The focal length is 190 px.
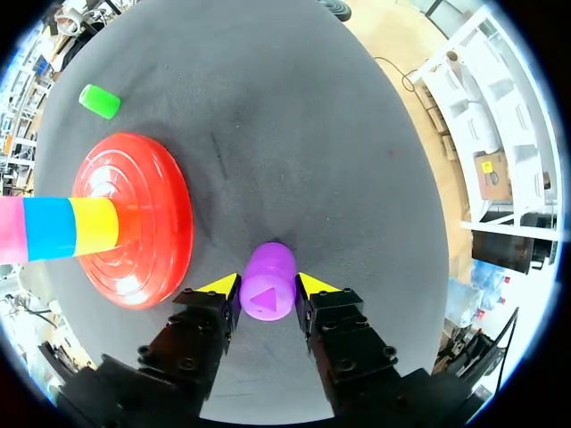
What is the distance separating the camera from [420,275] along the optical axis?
0.137 meters

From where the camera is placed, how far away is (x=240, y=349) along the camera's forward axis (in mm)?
142

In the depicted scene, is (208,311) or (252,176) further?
(252,176)

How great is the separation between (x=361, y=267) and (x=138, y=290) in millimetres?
192

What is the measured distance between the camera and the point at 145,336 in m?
0.143

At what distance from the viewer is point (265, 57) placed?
0.451 ft

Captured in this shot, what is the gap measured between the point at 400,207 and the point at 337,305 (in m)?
0.114

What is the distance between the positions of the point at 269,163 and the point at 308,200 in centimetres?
4.0

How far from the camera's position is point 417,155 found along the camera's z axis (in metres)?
0.135

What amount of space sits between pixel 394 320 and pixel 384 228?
0.103 meters

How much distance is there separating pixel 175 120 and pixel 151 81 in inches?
3.09

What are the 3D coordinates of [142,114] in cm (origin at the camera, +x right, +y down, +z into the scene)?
(-13.6, -9.7, 14.1)

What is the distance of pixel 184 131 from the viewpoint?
141mm

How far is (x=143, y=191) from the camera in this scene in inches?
4.67

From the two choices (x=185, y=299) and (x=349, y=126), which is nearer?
(x=185, y=299)

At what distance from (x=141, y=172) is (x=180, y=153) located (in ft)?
0.124

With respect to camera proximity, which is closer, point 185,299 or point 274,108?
point 185,299

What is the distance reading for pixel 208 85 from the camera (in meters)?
0.139

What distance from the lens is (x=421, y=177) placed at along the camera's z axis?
13.5cm

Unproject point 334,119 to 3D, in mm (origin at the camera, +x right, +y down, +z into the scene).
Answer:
(49, -72, 137)

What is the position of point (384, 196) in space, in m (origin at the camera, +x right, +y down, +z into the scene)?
(0.090, -0.010, 0.137)
